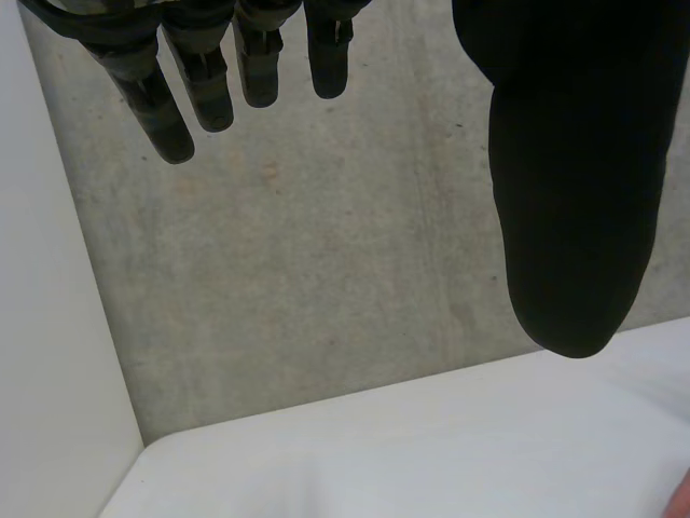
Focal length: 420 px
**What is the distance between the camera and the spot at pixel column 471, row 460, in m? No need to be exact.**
0.52 m

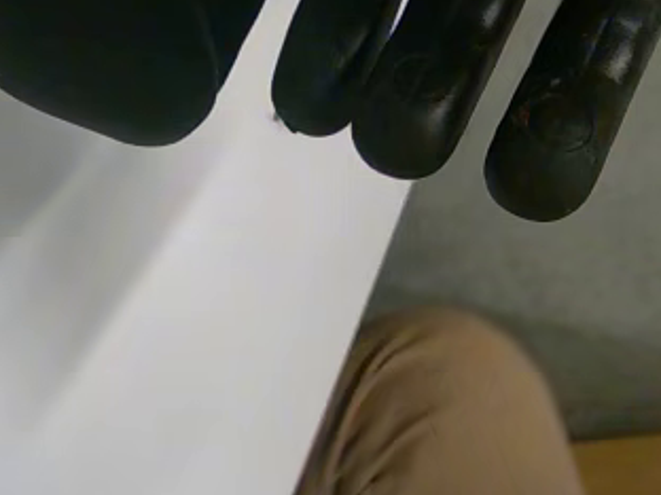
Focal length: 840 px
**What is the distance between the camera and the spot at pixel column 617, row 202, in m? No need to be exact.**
0.82 m

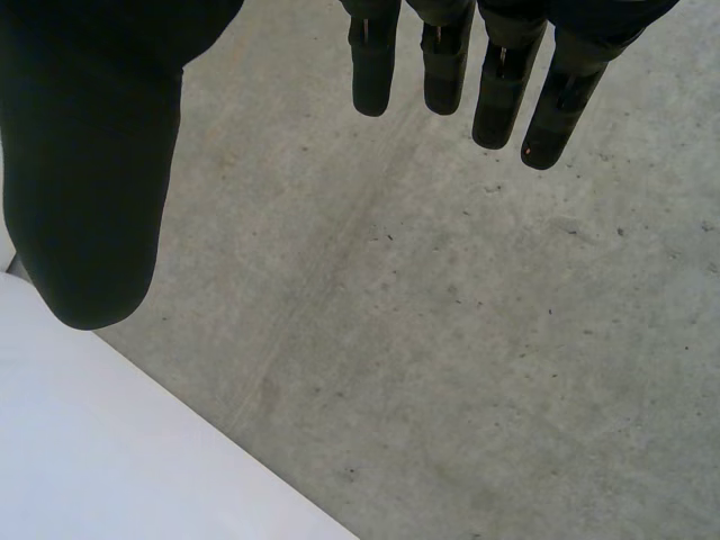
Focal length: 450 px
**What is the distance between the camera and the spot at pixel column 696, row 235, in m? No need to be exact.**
0.61 m

